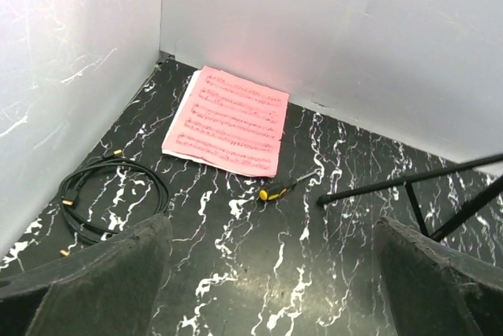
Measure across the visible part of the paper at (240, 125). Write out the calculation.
Physical span ≈ 21.4 cm
Endpoints: (179, 108), (280, 136)
Span in pixels = √((280 − 179)² + (136 − 108)²) = 105 px
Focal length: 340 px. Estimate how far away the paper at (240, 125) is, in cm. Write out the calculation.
Depth = focal length × physical span / span in pixels = 340 × 21.4 / 105 = 69.3 cm
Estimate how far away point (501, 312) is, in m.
0.066
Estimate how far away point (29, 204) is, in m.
0.454
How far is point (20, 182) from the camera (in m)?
0.421
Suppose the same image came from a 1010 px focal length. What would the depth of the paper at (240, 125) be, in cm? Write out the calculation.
Depth = focal length × physical span / span in pixels = 1010 × 21.4 / 105 = 205.8 cm
